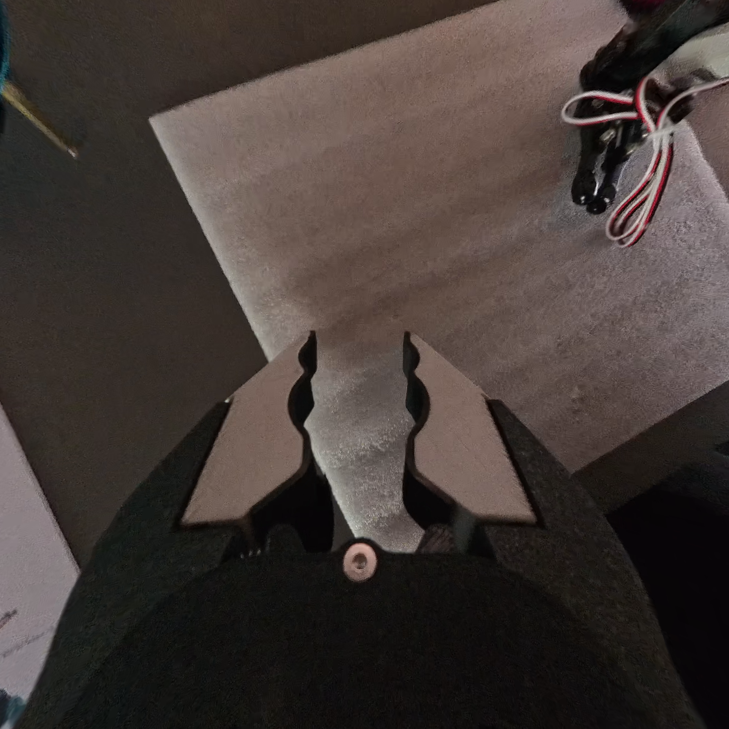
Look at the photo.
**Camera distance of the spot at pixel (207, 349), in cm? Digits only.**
16.3

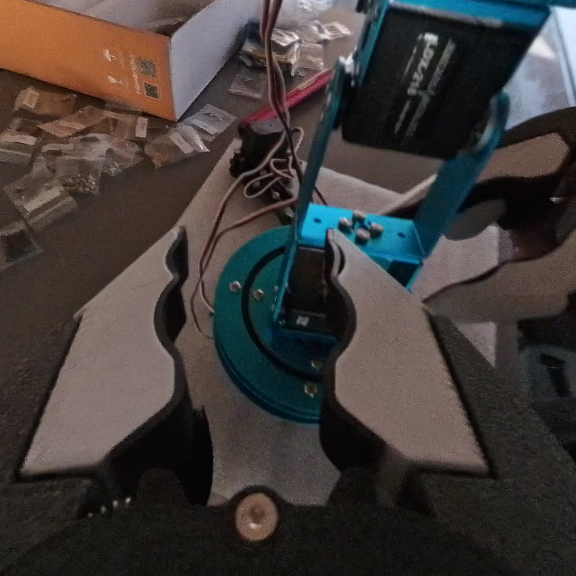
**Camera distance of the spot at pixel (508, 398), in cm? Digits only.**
7.7

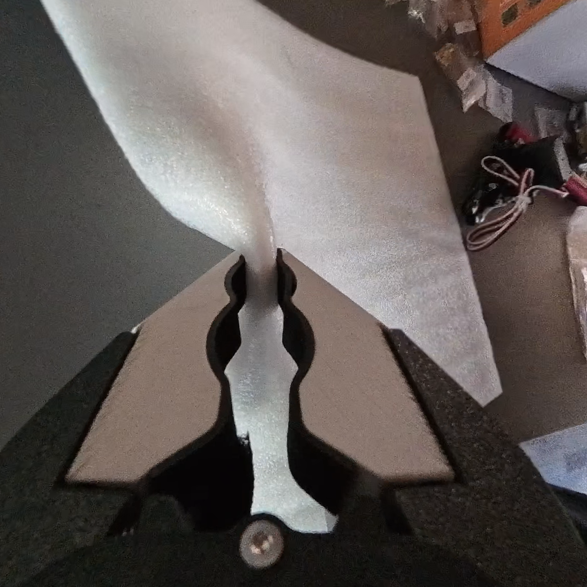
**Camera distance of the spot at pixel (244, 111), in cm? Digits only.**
21.7

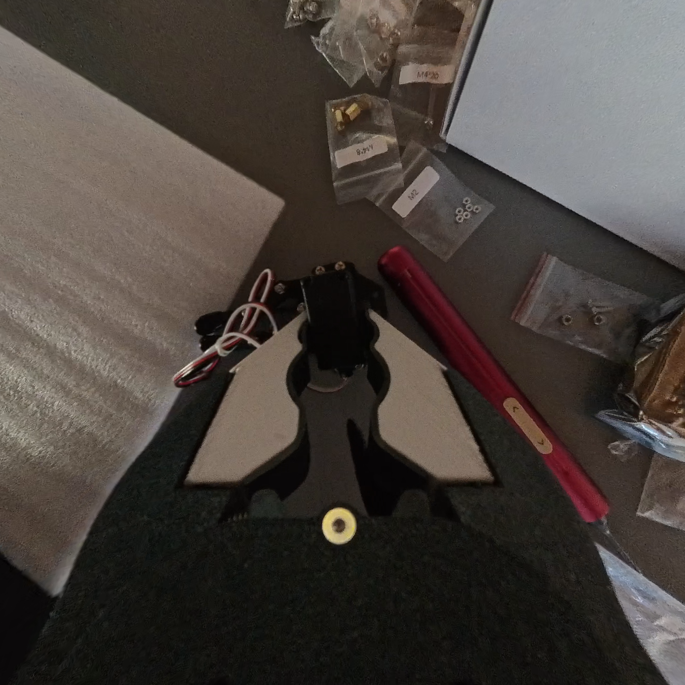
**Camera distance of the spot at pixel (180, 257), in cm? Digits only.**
18.0

